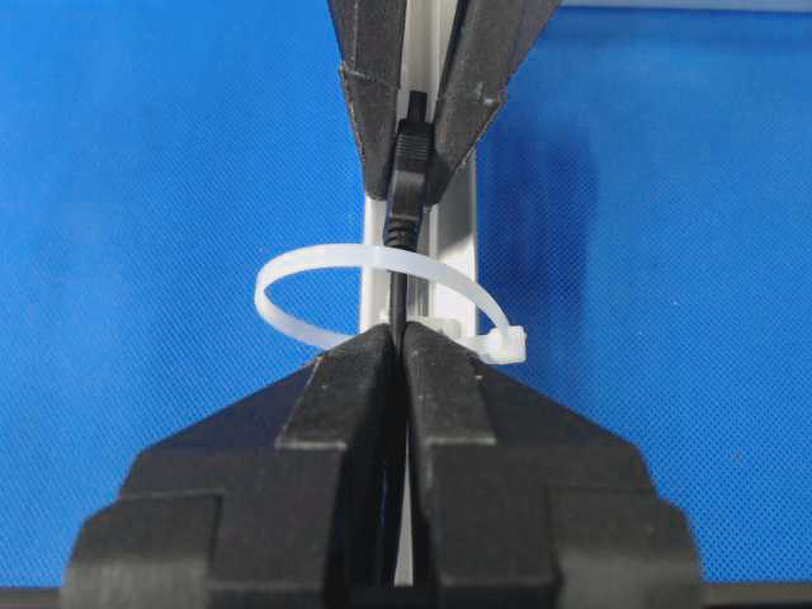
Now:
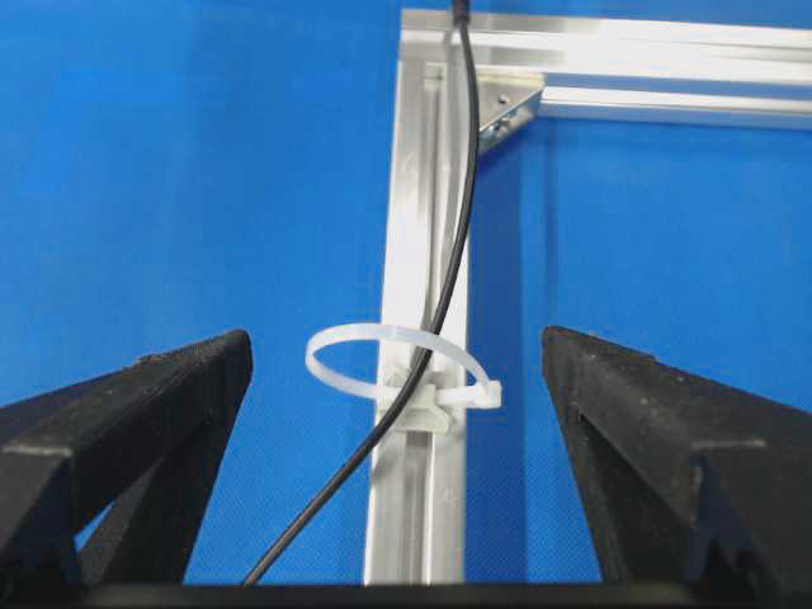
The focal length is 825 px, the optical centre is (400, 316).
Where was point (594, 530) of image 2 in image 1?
on the gripper
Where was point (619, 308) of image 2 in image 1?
[669, 239]
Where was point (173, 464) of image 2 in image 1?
on the gripper
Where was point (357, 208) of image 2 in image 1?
[336, 125]
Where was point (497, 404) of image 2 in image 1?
[521, 357]
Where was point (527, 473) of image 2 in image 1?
hidden
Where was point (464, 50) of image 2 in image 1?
out of view
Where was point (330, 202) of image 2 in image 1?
[303, 118]
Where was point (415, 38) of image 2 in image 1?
out of view
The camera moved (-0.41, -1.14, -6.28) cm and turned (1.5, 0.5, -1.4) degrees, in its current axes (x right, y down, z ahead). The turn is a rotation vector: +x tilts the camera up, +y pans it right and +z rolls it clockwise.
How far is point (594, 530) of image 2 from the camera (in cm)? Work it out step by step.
Same point in image 1: it moves with the camera, so can't triangulate
Depth by eye ≈ 12.9 cm
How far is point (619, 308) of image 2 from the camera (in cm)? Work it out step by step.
Same point in image 1: (669, 239)
Lens distortion: small
Without the rotation = (669, 239) rotated by (-1.5, -0.5, 1.4) degrees = (662, 267)
Disparity in x = 662 - 619 = 43 px
Pixels from centre = 662 - 400 = 262 px
Depth = (focal length × move right - pixels from centre × move ahead) / disparity = (825 × (-0.41) - 262 × (-6.28)) / 43 = (-338.25 - (-1645.36)) / 43 = 1307.11 / 43 = 30.4 cm
